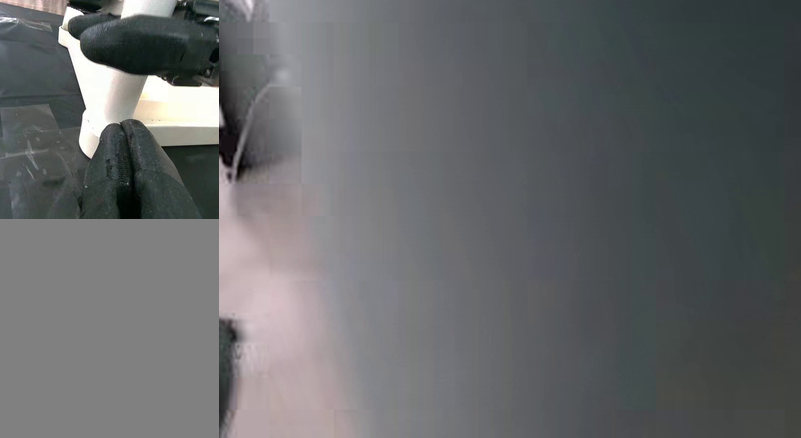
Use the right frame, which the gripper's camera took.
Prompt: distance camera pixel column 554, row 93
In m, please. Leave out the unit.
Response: 0.066

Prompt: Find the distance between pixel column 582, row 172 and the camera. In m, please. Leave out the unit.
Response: 0.068

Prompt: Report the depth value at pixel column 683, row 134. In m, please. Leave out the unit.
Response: 0.065

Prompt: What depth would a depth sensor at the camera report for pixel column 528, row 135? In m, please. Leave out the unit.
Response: 0.068

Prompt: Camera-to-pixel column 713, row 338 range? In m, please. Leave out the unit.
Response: 0.072

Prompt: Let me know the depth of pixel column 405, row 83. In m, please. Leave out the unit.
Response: 0.068

